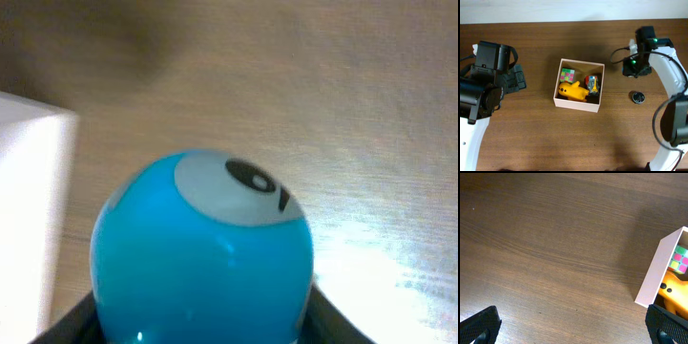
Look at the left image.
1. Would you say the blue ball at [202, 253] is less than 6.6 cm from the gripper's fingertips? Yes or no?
yes
